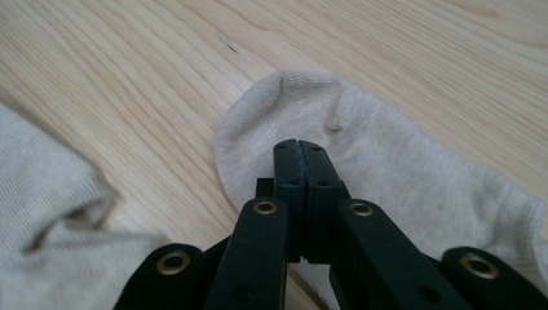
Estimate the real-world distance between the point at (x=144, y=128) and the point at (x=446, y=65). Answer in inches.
Around 5.8 inches
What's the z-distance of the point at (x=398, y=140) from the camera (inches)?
Around 4.7 inches
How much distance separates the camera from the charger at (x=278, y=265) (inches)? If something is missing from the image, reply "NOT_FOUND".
NOT_FOUND
